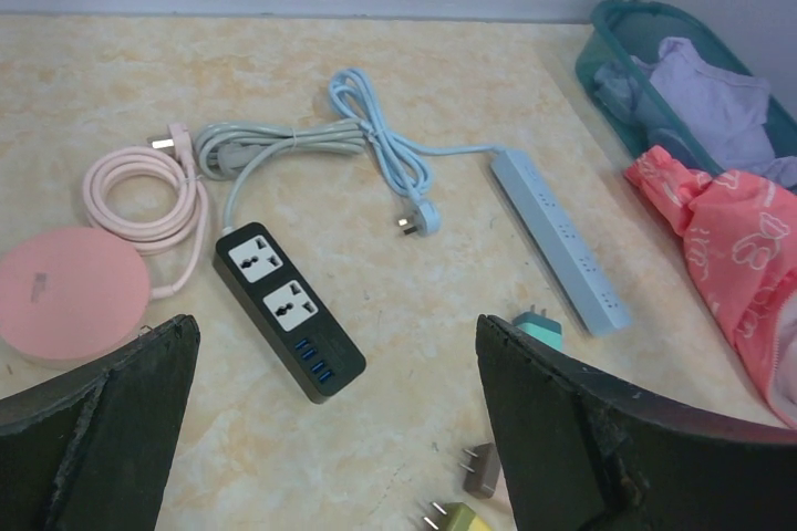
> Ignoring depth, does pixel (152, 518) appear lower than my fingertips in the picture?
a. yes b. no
a. yes
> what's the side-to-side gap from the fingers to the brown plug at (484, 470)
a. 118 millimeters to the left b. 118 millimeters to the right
b. 118 millimeters to the right
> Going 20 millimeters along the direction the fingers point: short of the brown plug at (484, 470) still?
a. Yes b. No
a. Yes
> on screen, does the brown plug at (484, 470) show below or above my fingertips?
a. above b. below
b. below
